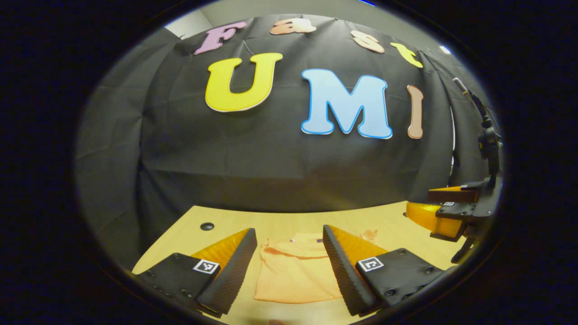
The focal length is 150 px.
1. What's the z-distance of the point at (180, 132) from the camera, in centimetres?
I'd say 49.8 cm.
2. Compute the depth of the point at (213, 86) in camera coordinates. (Unit: centimetres)
Close to 47.0 cm.
3. I'd like the distance from the camera to the point at (244, 216). (Unit: centimetres)
Estimated at 52.9 cm.
4. Give the depth of the point at (316, 92) relative to the camera. (Unit: centimetres)
About 48.2 cm from the camera.
